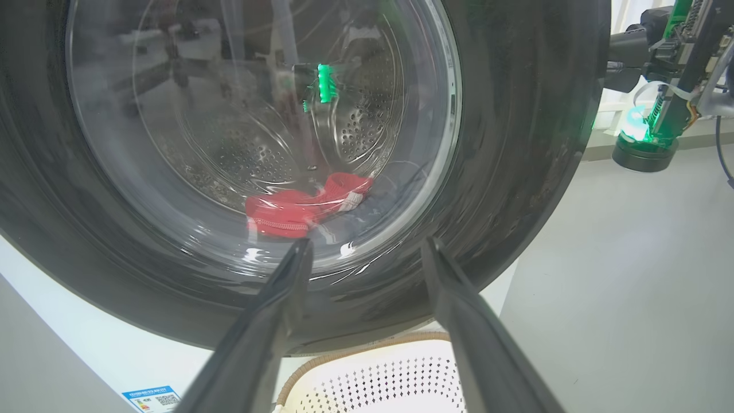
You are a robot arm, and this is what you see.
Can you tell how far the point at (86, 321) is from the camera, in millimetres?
288
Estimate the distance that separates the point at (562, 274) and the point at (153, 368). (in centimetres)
83.2
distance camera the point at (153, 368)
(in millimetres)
347
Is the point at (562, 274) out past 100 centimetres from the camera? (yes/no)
no
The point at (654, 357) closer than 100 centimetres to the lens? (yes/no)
yes
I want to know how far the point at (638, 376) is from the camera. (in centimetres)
46.1
